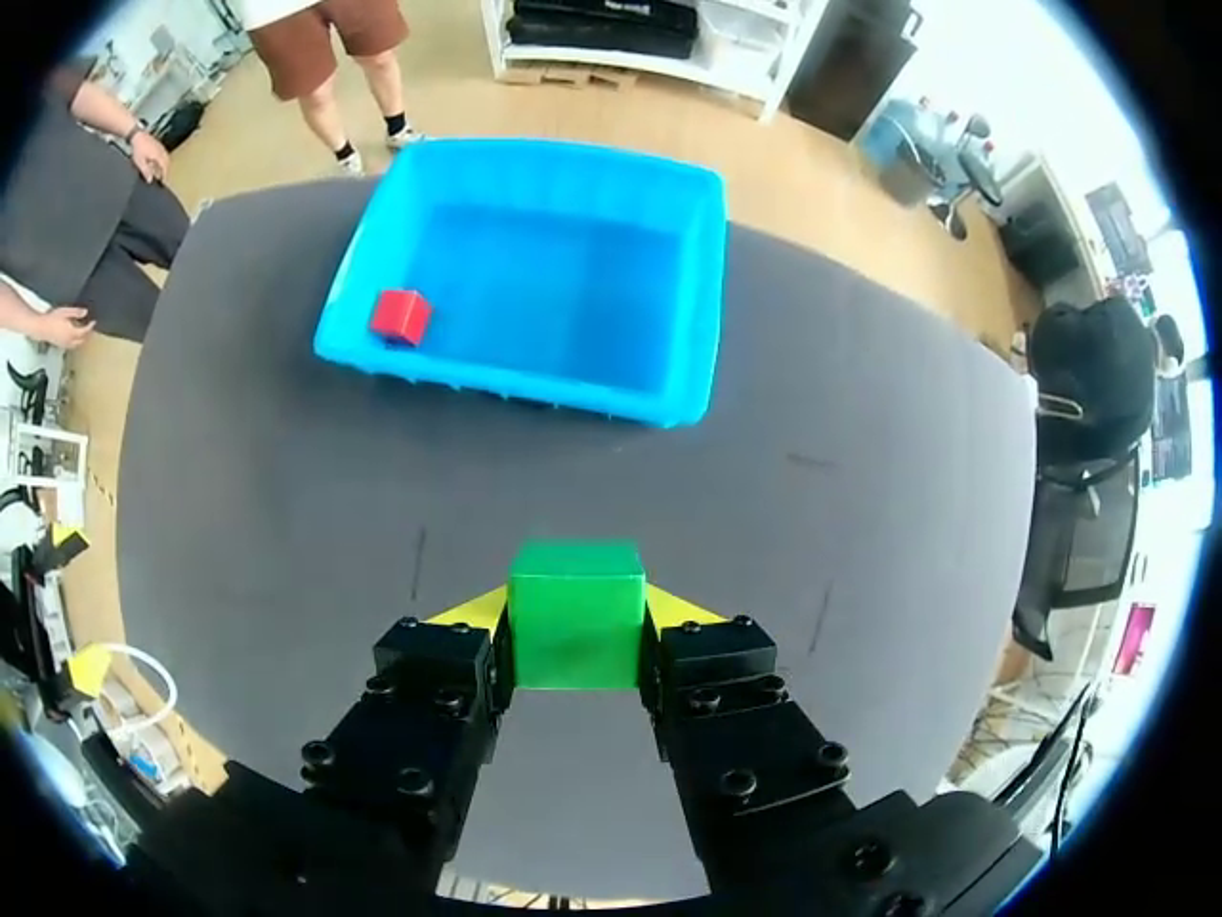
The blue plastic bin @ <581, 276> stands 7.3 cm high.
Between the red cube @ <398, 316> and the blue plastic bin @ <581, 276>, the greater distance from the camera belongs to the blue plastic bin.
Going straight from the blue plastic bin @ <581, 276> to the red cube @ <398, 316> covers 13.1 cm.
